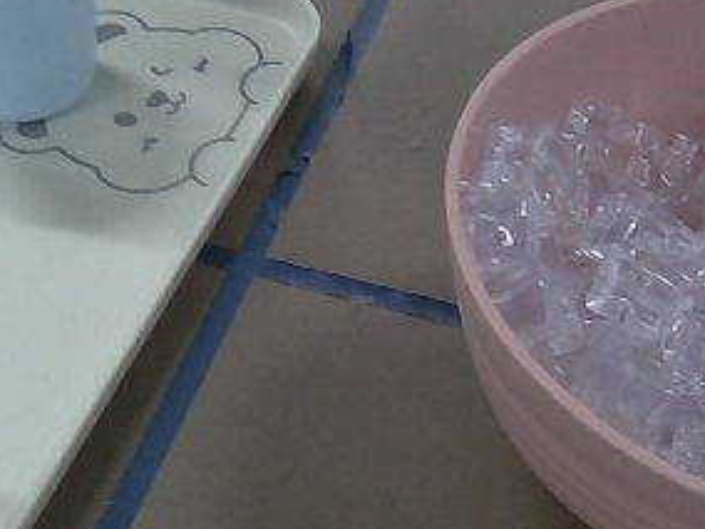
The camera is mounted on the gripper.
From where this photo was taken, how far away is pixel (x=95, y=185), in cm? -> About 43.3cm
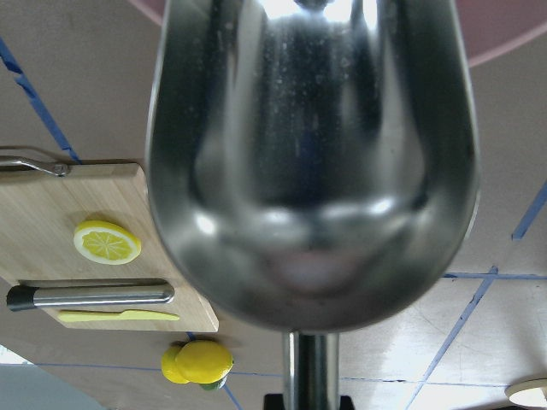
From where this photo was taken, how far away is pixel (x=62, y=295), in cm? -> About 47.2cm
